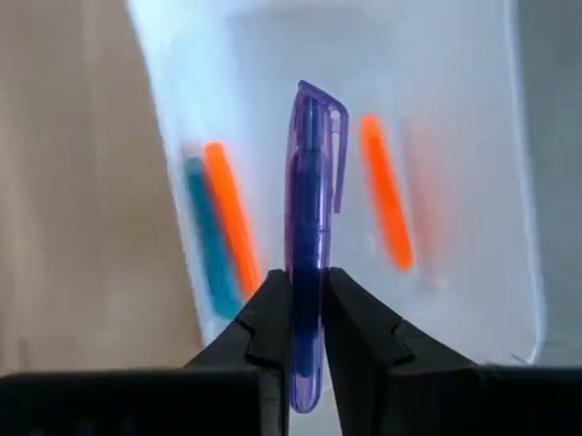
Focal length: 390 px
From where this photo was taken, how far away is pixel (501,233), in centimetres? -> Maybe 24.7 centimetres.
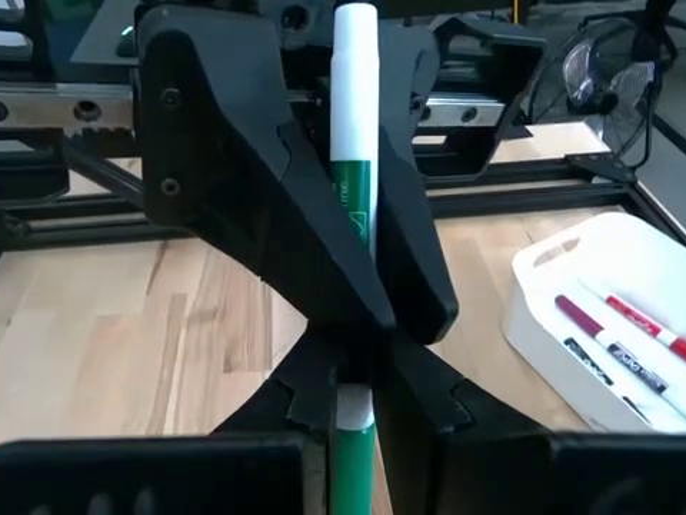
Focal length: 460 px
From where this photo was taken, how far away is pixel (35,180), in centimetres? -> Maybe 12.8 centimetres.
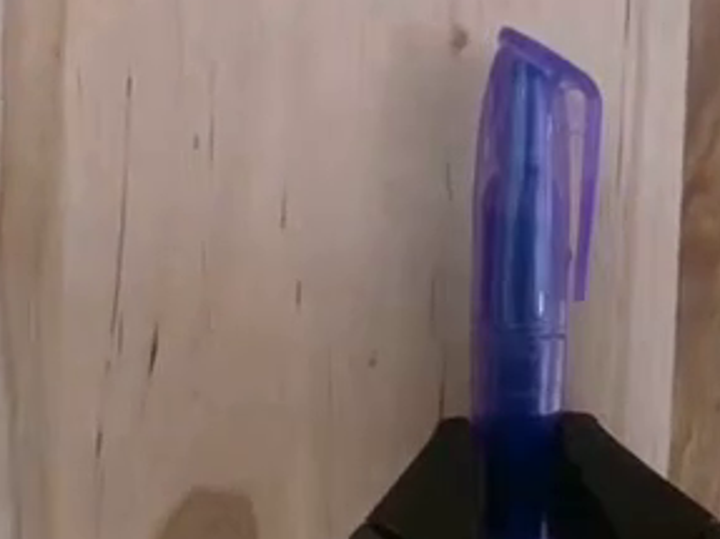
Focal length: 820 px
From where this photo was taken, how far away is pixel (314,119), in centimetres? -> Maybe 8.9 centimetres.
